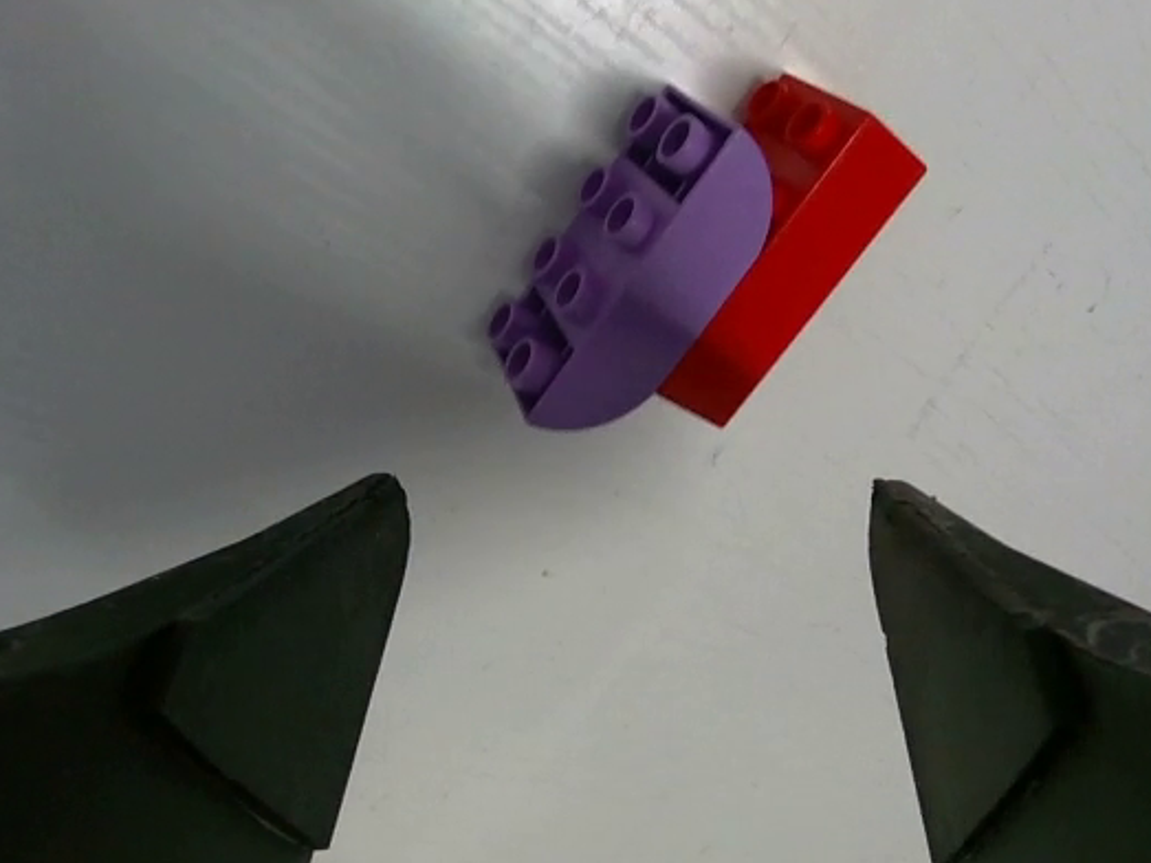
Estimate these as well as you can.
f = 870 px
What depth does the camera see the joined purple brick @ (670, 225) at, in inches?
5.7 in
